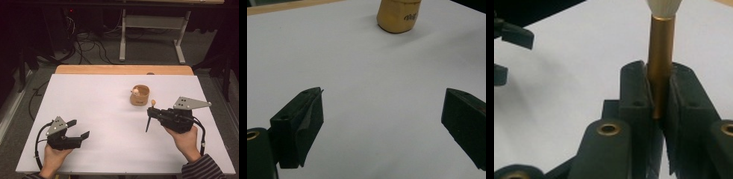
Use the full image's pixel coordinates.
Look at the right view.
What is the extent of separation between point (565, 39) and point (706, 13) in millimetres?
249

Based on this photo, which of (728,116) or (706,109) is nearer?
(706,109)

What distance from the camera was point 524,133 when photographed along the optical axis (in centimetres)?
35.1

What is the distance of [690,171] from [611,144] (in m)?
0.028

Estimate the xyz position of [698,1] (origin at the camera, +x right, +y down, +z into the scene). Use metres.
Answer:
(0.161, -0.165, 0.515)

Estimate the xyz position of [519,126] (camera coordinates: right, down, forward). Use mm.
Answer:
(-116, 45, 360)

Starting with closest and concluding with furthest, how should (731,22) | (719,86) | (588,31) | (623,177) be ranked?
(623,177)
(719,86)
(731,22)
(588,31)

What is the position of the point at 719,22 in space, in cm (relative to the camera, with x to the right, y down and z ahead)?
(17.5, -11.1, 45.2)

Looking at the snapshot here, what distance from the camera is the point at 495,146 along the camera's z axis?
13.51 inches

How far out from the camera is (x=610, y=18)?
52.2 cm

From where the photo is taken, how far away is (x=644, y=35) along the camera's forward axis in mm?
461

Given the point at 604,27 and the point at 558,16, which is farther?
the point at 558,16

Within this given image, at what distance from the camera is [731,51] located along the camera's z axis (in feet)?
1.288

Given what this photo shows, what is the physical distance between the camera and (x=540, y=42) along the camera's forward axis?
1.654ft

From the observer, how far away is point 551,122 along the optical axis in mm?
354

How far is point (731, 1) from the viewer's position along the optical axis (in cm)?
53.2

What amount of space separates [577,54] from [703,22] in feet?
0.708

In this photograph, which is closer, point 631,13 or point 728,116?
point 728,116

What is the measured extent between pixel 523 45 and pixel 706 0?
1.129 ft

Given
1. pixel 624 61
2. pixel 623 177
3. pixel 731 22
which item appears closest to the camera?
pixel 623 177

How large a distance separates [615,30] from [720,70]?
0.201 meters

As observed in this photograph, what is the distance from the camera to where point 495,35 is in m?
0.352

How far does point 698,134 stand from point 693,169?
1.1 cm
